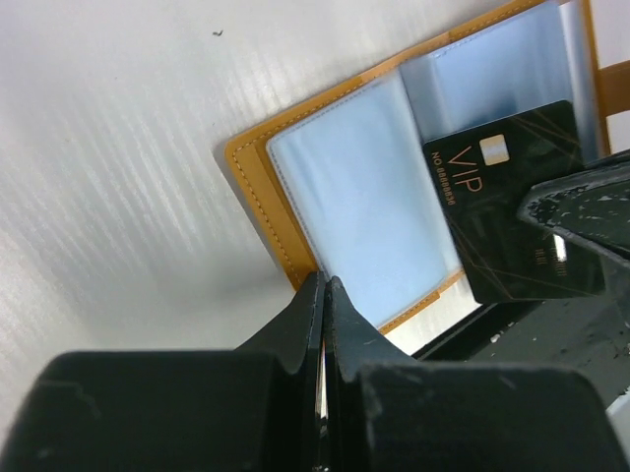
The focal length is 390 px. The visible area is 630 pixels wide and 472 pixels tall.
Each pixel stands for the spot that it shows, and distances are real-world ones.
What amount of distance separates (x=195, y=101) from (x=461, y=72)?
101 millimetres

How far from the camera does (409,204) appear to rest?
0.528ft

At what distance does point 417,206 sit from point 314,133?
0.055 m

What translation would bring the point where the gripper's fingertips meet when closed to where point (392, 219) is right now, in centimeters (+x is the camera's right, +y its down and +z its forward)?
(2.9, -2.6, 1.0)

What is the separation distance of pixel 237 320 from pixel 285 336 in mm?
63

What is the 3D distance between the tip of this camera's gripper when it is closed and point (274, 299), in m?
0.020

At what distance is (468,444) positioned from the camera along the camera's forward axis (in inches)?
1.15

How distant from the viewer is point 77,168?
0.114 meters

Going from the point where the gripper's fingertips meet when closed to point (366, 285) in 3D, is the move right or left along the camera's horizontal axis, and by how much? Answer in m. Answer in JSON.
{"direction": "right", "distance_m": 0.019}

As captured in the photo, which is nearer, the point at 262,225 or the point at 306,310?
the point at 306,310

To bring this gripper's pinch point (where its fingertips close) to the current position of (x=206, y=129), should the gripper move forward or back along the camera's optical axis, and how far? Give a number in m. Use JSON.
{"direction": "back", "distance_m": 0.022}

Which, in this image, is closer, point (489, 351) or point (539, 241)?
point (539, 241)

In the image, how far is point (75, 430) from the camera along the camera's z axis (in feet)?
0.098

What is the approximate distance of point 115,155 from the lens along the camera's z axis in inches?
4.62

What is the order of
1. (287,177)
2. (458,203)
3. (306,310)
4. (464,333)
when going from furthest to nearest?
(464,333), (458,203), (287,177), (306,310)

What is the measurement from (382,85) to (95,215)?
0.111m

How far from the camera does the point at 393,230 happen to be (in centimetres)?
16.0

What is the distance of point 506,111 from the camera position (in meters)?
0.156

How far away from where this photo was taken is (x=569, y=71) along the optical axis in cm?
15.7

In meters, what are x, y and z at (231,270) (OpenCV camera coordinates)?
(-0.032, 0.012, 0.140)

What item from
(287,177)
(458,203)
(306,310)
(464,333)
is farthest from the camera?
(464,333)

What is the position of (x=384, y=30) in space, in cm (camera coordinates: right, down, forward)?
(2.5, -7.9, 14.6)

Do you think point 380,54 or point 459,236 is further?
point 459,236

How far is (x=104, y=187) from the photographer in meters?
0.118

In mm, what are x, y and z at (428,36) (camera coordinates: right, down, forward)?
(44, -81, 154)

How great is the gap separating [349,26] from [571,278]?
0.437 ft

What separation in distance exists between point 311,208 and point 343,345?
0.071 metres
